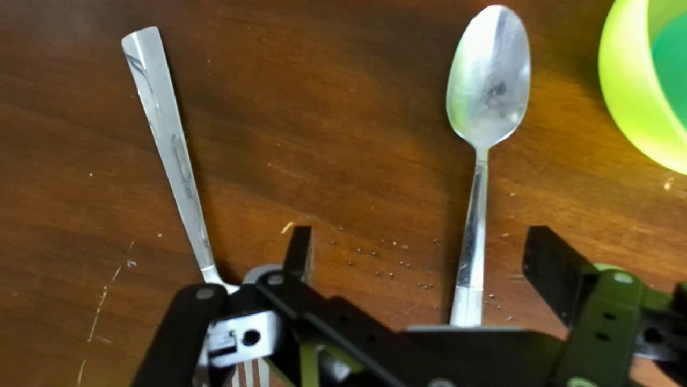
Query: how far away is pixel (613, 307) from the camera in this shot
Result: 94 millimeters, roughly.
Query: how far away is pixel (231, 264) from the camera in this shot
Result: 181 millimeters, roughly.
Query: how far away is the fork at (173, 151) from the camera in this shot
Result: 180 millimeters, roughly.
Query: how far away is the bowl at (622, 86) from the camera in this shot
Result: 144 millimeters, roughly.
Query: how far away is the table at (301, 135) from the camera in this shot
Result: 178 millimeters, roughly.
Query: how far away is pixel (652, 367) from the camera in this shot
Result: 172 millimeters, roughly.
